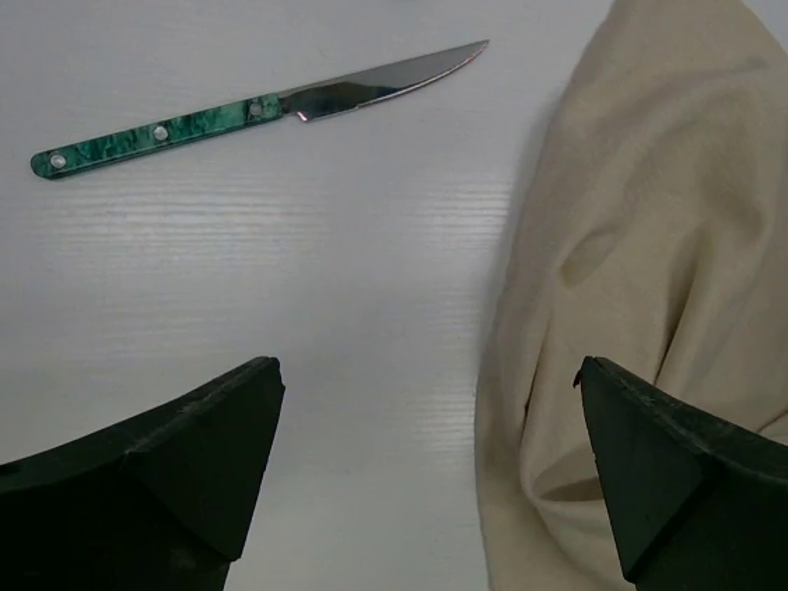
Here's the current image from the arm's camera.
Question: Euclidean distance, fingertips → the mottled green handle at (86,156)? Use a full sentence.
Answer: Measured at the fingertips, my distance to the mottled green handle is 21.7 cm.

Question: How far forward is the beige-tan cloth napkin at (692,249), measured from the fingertips along where the gripper points? Use a full sentence.
Answer: Projected onto the approach axis, the distance from the fingertips to the beige-tan cloth napkin comes to 16.7 cm.

Question: Relative to my gripper, is the beige-tan cloth napkin on the left or the right? Use a full sentence.
Answer: With the gripper as reference, the beige-tan cloth napkin sits to the right.

